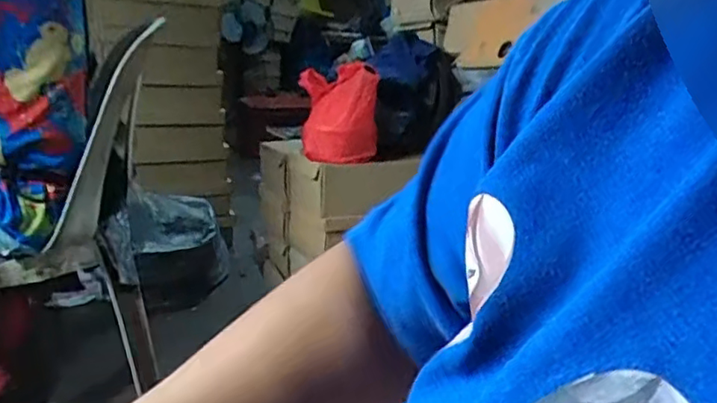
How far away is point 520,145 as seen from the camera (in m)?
0.203

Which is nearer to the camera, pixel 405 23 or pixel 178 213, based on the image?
pixel 405 23

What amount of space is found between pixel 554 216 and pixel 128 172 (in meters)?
1.321

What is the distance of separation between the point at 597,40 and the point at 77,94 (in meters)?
1.016

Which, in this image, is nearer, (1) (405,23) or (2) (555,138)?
(2) (555,138)

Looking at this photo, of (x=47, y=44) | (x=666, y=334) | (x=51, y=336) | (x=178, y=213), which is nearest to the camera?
(x=666, y=334)

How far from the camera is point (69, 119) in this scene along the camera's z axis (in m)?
0.909

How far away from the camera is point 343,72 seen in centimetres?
110.0

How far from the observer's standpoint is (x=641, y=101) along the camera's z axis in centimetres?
18.3

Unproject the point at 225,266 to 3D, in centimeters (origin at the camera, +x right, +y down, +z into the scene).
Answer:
(-38.4, 18.9, 173.0)

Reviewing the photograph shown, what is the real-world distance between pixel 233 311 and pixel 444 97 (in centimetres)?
87.0

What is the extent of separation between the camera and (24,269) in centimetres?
90.8

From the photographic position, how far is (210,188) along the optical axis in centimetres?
210.6

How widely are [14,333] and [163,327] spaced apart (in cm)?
32.9

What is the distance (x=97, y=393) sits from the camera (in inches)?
51.74

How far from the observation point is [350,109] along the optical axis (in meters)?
1.101

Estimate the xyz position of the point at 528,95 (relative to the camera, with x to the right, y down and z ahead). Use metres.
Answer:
(0.064, -0.040, 0.224)

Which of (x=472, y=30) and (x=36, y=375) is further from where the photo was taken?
(x=36, y=375)

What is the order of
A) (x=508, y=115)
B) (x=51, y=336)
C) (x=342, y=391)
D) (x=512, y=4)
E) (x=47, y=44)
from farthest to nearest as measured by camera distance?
(x=51, y=336) > (x=512, y=4) > (x=47, y=44) > (x=342, y=391) > (x=508, y=115)

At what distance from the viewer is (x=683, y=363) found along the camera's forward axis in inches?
5.70

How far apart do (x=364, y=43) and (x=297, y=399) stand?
2734mm

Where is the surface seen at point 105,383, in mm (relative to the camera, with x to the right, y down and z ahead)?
(-571, 412, 1348)

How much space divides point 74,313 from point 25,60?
0.884 meters
